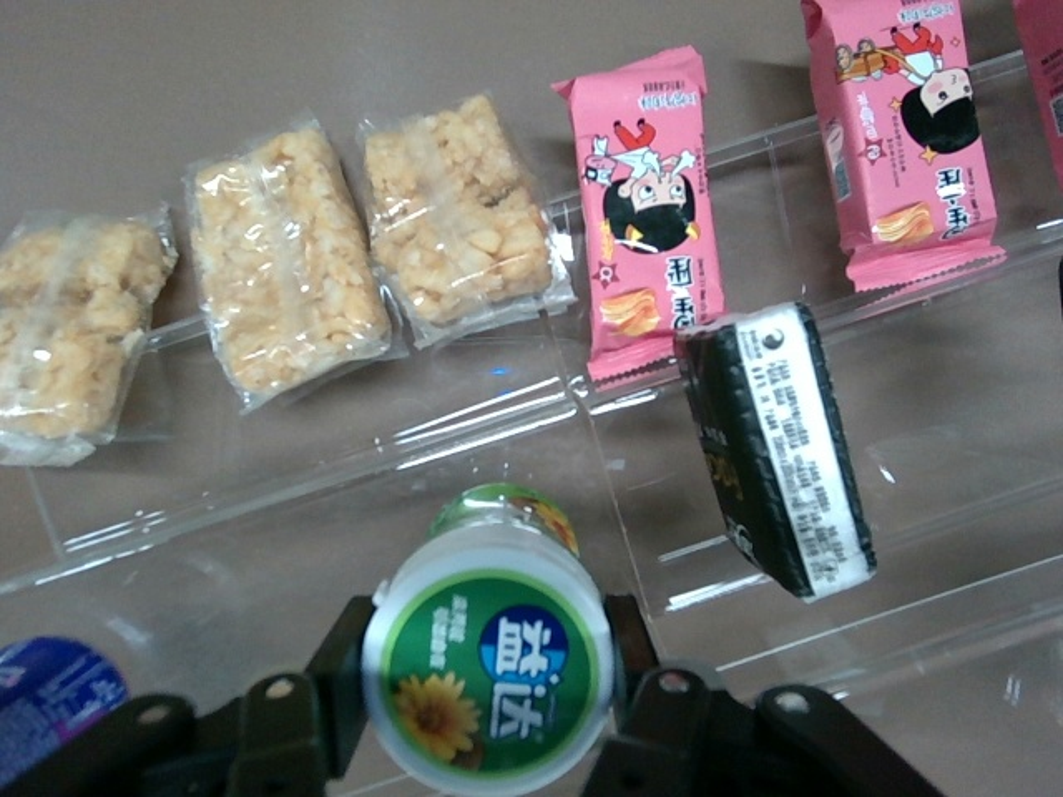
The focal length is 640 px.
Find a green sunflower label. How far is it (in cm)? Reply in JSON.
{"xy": [487, 671], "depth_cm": 12.8}
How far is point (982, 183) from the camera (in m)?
0.24
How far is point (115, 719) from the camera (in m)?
0.10
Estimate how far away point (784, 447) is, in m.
0.16
